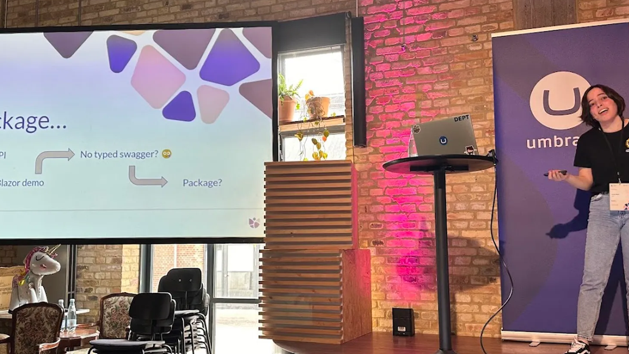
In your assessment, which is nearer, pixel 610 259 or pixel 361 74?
pixel 610 259

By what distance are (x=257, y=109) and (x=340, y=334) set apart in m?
2.29

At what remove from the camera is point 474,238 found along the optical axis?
4642mm

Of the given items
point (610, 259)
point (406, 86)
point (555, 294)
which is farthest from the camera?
point (406, 86)

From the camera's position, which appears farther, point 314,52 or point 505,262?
point 314,52

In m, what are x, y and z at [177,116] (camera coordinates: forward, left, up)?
(5.39, 1.28, 0.56)

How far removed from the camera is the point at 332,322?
3966 millimetres

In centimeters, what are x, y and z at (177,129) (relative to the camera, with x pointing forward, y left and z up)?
(537, 128, 44)

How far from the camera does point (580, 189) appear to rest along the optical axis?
411 cm

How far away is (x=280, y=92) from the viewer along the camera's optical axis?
222 inches

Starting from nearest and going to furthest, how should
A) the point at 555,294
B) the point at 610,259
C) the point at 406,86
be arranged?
the point at 610,259
the point at 555,294
the point at 406,86

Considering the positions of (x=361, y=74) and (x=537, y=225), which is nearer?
(x=537, y=225)

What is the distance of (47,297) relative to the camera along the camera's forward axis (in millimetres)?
6347

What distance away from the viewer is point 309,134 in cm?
565

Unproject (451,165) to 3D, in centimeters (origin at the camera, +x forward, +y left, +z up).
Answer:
(332, -78, 7)

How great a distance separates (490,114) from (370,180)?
1131 mm

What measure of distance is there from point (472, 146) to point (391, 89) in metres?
1.92

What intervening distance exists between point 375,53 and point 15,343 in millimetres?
4115

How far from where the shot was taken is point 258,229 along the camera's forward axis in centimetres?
512

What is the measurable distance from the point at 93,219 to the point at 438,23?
3565mm

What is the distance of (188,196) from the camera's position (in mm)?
5238

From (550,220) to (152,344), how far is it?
3.28 meters

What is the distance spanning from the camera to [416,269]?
4.84m
